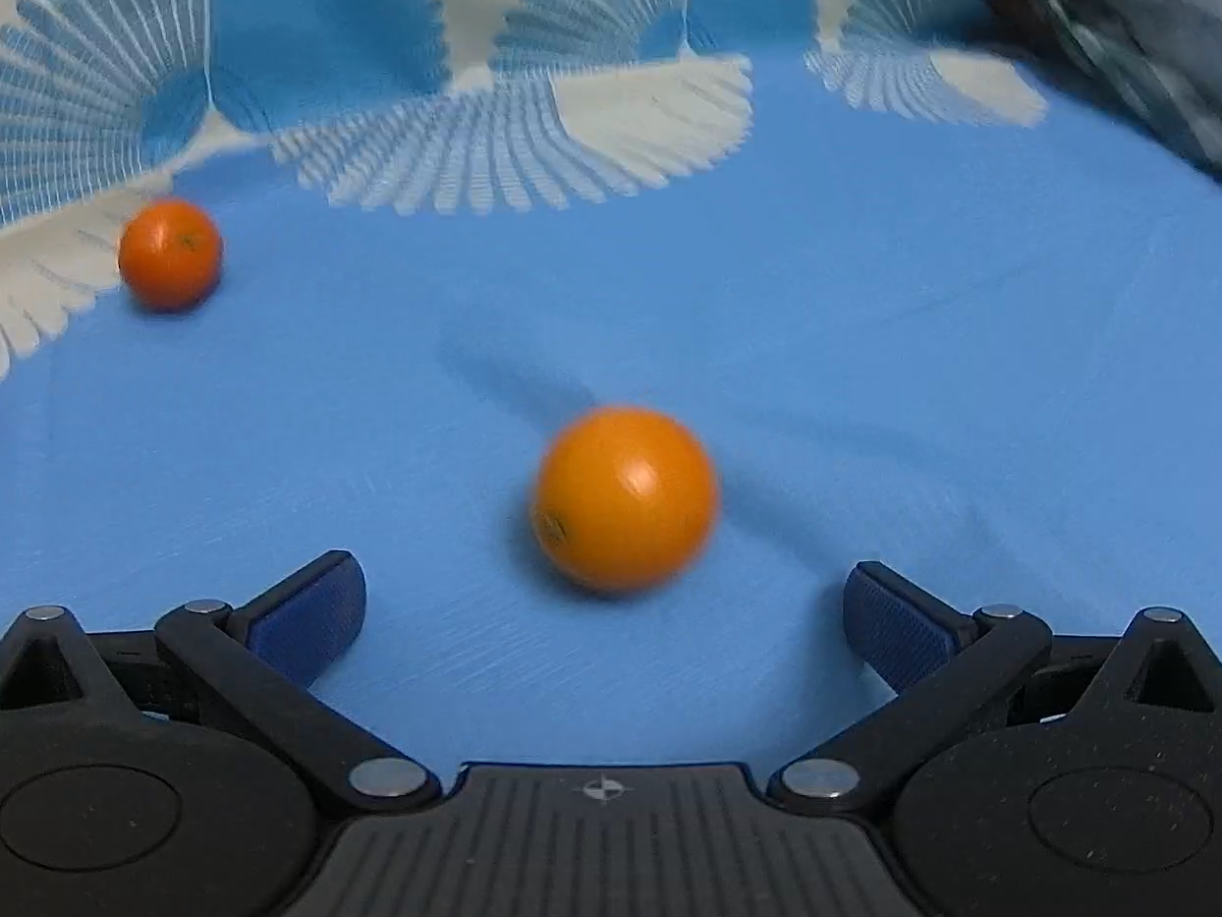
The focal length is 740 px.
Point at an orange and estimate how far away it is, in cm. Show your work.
Pixel: (626, 498)
Edge pixels: (602, 590), (650, 410)
Size in the image = √((650 − 602)² + (590 − 410)²) = 186 px
Real size ≈ 3.6 cm
Depth = focal length × real size ÷ size in the image = 740 × 3.6 ÷ 186 = 14.3 cm
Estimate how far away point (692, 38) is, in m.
0.447
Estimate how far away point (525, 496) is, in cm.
16.5
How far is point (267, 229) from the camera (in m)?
0.260
